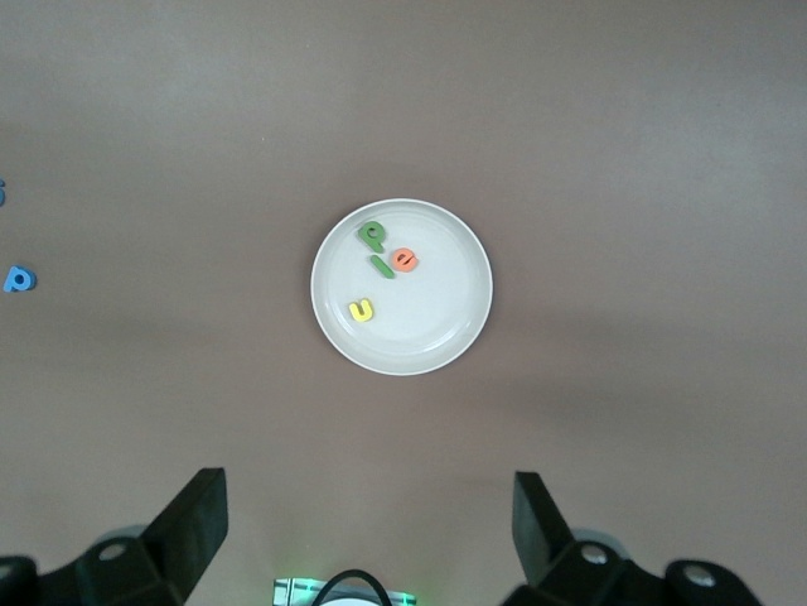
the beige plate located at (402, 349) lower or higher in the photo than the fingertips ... higher
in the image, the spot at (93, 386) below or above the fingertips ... above
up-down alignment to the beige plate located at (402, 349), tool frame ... 4 cm down
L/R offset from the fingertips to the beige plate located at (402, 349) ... 1 cm right
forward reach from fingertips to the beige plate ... 40 cm
